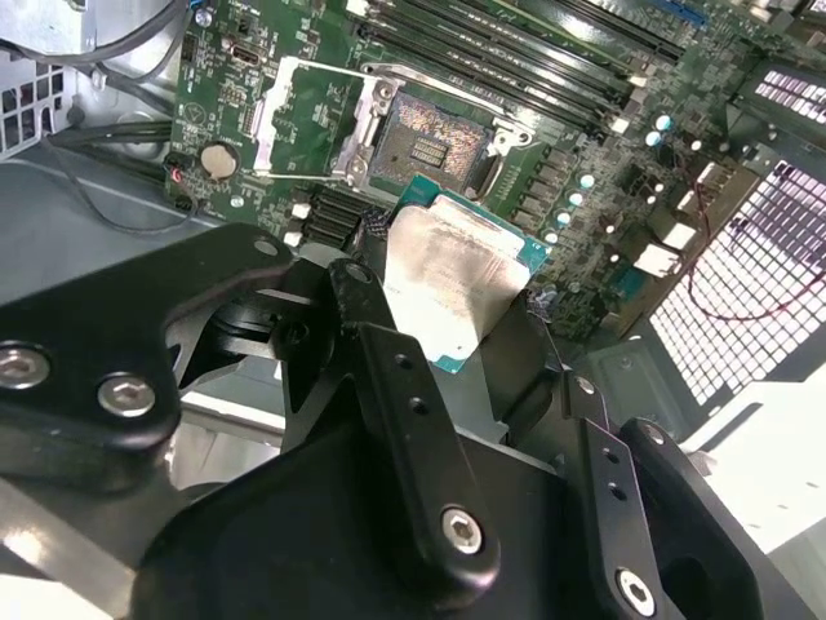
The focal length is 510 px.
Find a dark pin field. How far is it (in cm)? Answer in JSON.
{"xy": [431, 134], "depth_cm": 28.9}
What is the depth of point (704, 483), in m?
0.100
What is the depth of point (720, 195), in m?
0.290
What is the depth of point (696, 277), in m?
0.292
